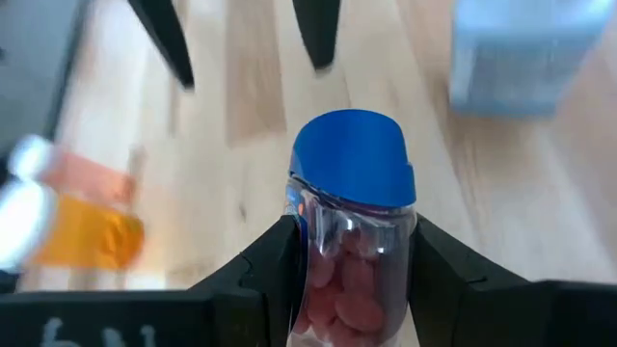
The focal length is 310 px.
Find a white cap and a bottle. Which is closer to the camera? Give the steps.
White cap: at (31, 158), depth ≈ 18.3 cm
Bottle: at (350, 184), depth ≈ 8.6 cm
Compare the depths: 8.6 < 18.3
Closer: bottle
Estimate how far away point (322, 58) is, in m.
0.120
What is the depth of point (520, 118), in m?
0.154
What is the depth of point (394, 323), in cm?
8.2
